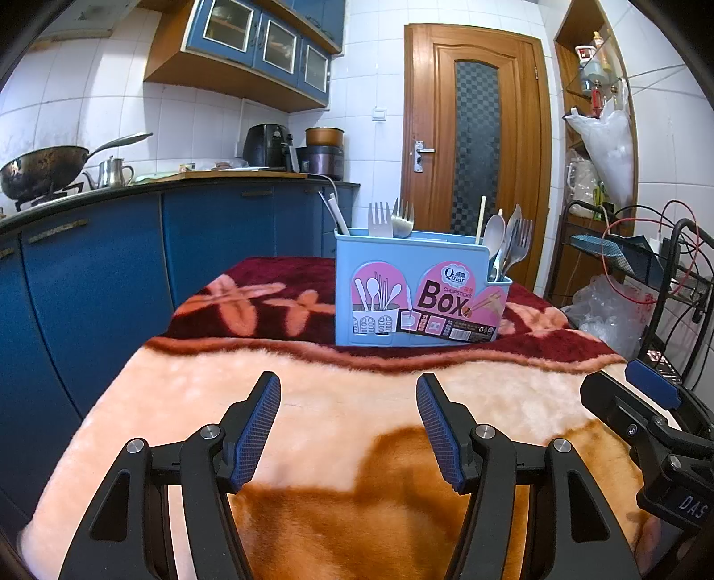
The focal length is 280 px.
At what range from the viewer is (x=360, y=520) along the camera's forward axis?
0.108 meters

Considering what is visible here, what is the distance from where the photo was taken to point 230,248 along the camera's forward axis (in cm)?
78.4

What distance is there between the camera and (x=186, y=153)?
95.5 cm

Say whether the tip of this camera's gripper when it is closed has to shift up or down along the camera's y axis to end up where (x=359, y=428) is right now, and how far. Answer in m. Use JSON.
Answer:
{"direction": "down", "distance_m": 0.045}

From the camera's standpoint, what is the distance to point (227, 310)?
0.315 m

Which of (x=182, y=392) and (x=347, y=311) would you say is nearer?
(x=182, y=392)

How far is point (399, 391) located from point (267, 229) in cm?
88.1

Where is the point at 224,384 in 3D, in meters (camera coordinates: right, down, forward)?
(-0.100, 0.062, 0.196)

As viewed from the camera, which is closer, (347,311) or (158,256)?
(347,311)

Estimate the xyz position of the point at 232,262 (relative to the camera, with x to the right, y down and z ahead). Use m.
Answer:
(-0.376, -0.138, 0.810)

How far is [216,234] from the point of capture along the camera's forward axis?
71.8 cm

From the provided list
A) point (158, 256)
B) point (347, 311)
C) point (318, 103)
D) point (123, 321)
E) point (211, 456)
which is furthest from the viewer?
point (318, 103)

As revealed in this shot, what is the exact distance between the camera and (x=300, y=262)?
52.2 cm

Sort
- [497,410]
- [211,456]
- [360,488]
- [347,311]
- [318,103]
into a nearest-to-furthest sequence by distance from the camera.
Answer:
[211,456] → [360,488] → [497,410] → [347,311] → [318,103]

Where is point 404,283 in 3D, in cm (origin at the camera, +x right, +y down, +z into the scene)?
(4.7, -2.0, 24.3)

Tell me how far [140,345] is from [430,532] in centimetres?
72.0

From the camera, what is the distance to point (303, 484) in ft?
0.416

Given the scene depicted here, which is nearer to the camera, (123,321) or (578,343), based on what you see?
(578,343)

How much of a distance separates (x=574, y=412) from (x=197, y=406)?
0.998ft

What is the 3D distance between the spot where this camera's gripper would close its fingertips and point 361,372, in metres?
0.095

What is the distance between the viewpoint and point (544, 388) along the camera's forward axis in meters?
0.197

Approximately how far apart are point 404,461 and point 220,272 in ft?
2.565

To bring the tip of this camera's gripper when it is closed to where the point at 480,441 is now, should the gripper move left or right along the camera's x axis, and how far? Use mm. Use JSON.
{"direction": "right", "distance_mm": 39}

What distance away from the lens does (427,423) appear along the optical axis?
0.328 feet

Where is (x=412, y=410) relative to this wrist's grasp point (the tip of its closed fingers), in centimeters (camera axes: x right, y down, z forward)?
(4.4, 4.0, 5.3)

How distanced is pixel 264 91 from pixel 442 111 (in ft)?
3.091

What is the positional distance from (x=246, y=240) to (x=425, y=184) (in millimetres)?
987
